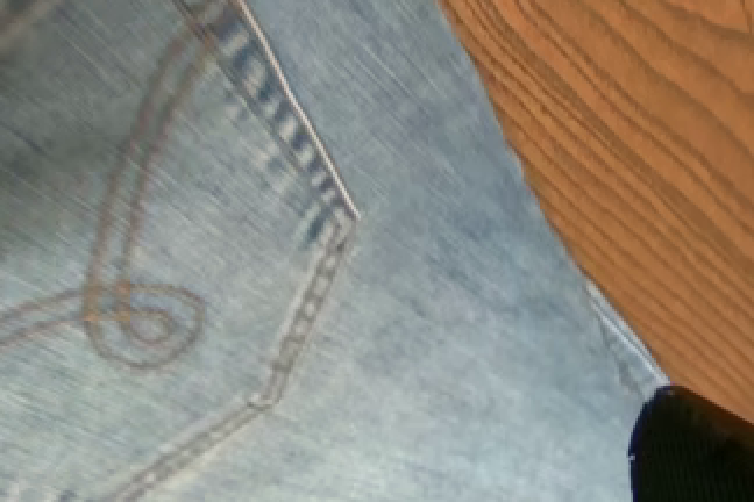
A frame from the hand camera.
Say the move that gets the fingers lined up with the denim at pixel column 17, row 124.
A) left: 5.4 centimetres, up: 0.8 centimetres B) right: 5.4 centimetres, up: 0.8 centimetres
A

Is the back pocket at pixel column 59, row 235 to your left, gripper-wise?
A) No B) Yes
B

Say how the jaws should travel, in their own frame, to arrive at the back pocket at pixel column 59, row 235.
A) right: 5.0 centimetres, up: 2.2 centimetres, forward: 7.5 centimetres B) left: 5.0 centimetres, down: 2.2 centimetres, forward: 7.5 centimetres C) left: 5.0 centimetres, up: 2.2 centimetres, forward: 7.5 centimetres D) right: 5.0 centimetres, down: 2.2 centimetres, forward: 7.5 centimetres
B

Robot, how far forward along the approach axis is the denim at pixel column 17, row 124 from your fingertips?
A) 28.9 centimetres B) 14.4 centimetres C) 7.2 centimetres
C

